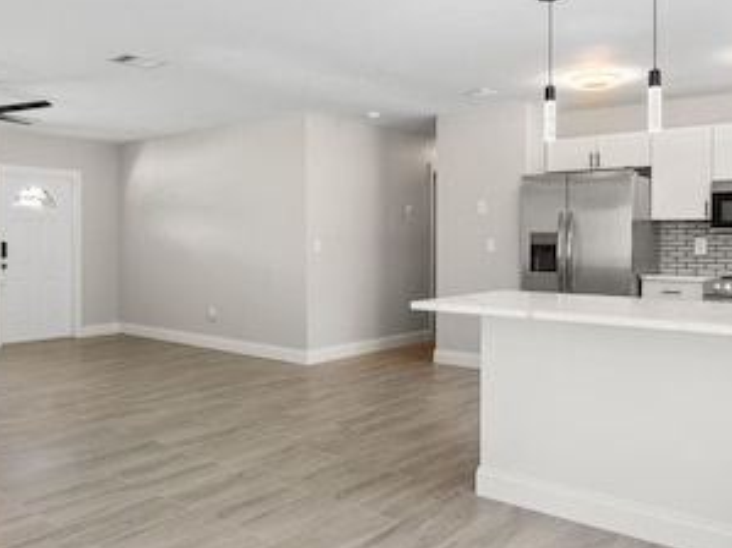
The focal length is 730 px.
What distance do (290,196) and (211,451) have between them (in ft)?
11.3

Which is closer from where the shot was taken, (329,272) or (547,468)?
(547,468)

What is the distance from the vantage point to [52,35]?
14.0ft

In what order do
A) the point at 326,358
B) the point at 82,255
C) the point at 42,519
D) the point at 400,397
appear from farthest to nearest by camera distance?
the point at 82,255 > the point at 326,358 > the point at 400,397 > the point at 42,519

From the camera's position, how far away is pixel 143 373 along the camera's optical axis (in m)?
6.63

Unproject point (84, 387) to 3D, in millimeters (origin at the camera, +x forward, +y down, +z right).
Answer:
(6004, 940, -2355)

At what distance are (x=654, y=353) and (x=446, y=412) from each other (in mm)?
2324

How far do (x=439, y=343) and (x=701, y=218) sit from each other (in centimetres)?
262

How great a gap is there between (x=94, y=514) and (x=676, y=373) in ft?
8.60

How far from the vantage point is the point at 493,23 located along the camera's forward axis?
4.15 metres

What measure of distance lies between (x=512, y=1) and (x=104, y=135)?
6047 millimetres

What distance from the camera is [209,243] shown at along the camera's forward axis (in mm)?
8075

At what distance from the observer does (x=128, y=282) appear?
907cm

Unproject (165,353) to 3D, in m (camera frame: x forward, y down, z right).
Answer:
(7.69, 0.83, -2.15)

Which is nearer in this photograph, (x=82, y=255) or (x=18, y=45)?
(x=18, y=45)

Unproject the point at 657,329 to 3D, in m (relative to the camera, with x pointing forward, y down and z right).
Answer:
(3.10, 0.22, 1.19)

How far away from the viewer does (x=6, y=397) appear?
221 inches

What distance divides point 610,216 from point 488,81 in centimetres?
148

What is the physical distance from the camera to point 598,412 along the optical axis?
3.33 m

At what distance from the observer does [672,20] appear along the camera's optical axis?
13.5 feet

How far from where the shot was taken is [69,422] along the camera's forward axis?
492 cm

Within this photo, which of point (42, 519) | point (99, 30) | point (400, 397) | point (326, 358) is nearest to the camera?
point (42, 519)

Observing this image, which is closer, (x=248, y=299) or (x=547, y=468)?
(x=547, y=468)
